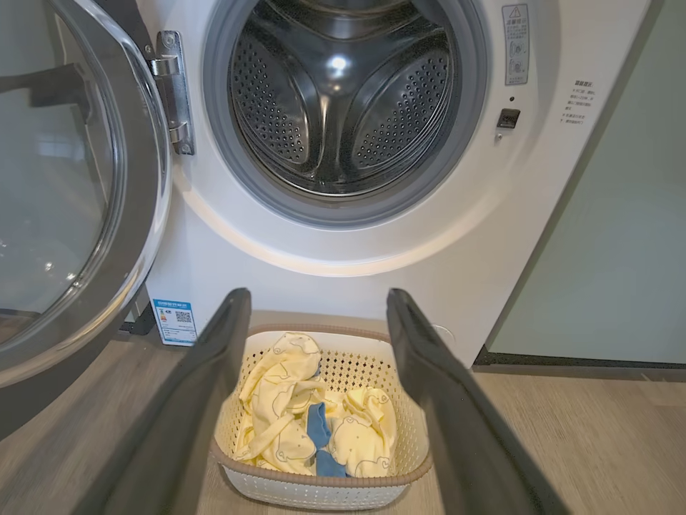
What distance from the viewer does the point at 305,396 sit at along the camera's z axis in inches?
21.29

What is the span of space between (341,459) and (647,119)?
21.85 inches

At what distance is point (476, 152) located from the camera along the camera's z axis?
443 mm

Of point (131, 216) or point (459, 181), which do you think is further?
point (459, 181)

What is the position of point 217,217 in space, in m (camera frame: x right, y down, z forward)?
(-0.179, -0.056, 0.493)

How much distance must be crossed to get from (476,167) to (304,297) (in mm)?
316

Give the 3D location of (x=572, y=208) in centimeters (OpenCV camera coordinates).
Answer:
(30.3, -6.4, 47.1)

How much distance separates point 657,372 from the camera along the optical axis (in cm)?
72.6

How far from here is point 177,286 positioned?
0.559 meters

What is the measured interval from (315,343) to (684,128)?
556 mm

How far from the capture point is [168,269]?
0.538 meters

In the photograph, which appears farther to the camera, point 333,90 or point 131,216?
point 333,90

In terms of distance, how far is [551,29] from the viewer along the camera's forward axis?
35.1cm

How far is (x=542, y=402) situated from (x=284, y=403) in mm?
498

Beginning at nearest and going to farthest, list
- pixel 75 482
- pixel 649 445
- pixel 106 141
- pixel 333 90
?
1. pixel 106 141
2. pixel 333 90
3. pixel 75 482
4. pixel 649 445

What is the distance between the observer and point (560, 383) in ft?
2.351

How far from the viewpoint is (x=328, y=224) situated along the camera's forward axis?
510mm

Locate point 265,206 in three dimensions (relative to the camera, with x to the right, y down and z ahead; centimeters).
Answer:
(-10.9, -7.2, 48.9)

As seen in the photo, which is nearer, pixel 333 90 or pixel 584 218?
pixel 333 90

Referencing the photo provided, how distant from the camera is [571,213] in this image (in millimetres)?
476

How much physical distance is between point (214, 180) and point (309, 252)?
0.565 ft

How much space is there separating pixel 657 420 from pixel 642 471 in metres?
0.139

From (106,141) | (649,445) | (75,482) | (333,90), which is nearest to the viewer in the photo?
(106,141)
